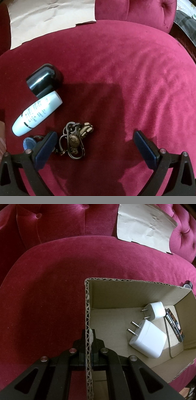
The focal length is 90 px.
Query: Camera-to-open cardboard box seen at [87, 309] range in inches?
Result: 3.0 inches
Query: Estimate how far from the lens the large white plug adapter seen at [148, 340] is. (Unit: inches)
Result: 4.2 inches
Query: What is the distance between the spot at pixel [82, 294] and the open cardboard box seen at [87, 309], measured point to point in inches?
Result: 3.5 inches
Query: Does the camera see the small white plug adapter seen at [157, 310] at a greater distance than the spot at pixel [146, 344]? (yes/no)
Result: Yes
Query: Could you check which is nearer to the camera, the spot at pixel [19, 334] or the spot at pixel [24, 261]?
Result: The spot at pixel [19, 334]
